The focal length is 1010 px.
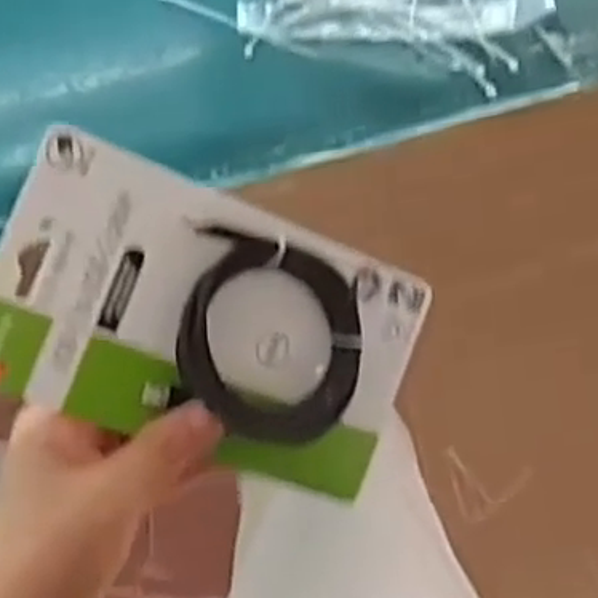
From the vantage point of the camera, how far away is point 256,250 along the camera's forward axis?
15.58 inches

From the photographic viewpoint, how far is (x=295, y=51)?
628mm

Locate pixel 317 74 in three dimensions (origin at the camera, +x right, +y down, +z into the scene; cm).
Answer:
(1.1, -13.8, 61.7)

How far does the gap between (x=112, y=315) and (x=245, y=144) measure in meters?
0.224

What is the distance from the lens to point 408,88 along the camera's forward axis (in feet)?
2.032

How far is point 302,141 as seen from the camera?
1.933 feet

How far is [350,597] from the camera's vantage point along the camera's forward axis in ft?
2.105

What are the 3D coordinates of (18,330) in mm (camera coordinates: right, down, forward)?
(-105, 12, 374)

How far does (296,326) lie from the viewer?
16.61 inches

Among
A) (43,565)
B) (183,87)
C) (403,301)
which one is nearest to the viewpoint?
(43,565)

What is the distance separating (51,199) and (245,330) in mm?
95

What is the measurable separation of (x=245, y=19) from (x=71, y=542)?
379 millimetres

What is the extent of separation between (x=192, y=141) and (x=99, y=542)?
0.925 feet

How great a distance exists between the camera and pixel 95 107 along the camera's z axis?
1.961 feet

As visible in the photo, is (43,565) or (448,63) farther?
(448,63)

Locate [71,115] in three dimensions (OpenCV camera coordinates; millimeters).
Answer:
(-136, -109, 594)

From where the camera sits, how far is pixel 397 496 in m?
0.650

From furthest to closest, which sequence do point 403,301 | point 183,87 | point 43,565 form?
point 183,87
point 403,301
point 43,565

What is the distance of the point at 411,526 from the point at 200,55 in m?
0.324

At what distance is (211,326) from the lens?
0.405 m

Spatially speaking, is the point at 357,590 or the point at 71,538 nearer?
the point at 71,538

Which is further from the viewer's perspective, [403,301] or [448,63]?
[448,63]
